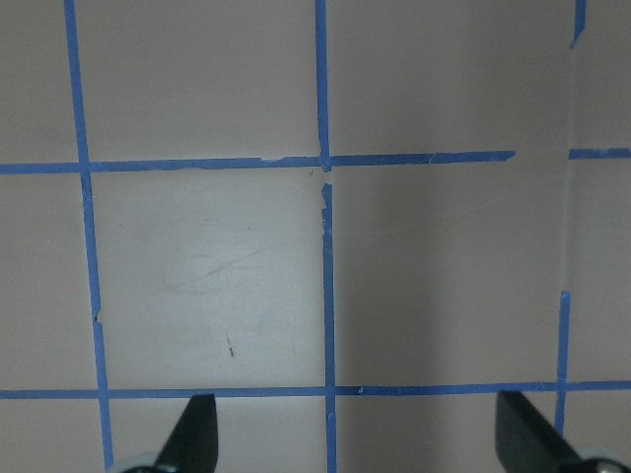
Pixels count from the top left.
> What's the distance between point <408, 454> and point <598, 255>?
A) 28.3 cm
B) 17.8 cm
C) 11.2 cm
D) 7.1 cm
A
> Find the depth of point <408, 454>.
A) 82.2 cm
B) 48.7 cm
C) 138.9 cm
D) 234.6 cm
B
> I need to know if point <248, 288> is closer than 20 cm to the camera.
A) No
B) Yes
A
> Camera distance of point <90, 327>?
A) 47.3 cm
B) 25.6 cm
A
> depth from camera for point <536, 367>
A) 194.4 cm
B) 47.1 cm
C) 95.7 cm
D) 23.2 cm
B
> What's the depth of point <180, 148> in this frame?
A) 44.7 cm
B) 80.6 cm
A
